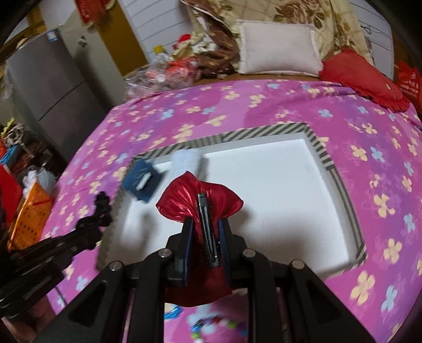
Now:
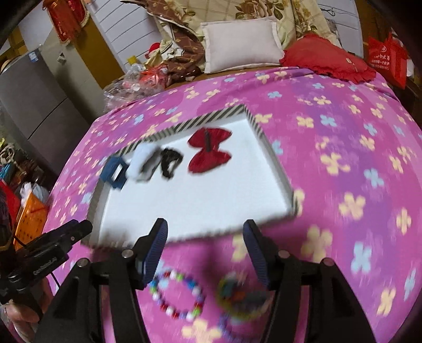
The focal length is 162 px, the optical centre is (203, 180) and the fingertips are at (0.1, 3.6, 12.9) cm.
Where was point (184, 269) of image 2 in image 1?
[238, 316]
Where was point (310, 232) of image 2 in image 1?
[360, 276]
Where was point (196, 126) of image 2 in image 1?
[249, 138]
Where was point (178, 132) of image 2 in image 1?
[227, 141]
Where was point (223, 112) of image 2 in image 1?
[282, 128]
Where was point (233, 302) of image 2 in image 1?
out of view
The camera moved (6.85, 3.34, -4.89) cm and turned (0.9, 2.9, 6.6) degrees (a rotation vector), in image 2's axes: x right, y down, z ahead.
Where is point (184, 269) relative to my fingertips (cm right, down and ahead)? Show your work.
Match in image 1: (238, 316)
Lens distortion: too large to triangulate
Depth by eye ≈ 17.3 cm
Right of the camera ≈ -2.3 cm
Down from the camera ≈ 10.7 cm
From the fingertips = (right, down, depth) − fingertips = (-2.3, 10.7, 17.3) − (0.1, 3.6, 12.9) = (-2.4, 7.1, 4.4) cm
If I closed now, would that point be between the fingertips? no
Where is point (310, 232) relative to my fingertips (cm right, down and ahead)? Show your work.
Match in image 1: (360, 276)
Lens distortion: too large to triangulate
Depth by eye ≈ 14.7 cm
Right of the camera ≈ 12.1 cm
Down from the camera ≈ 5.8 cm
From the fingertips = (right, down, depth) − fingertips = (12.1, 5.8, 14.7) − (0.1, 3.6, 12.9) = (12.0, 2.2, 1.8) cm
If I closed now, would that point be between the fingertips? no
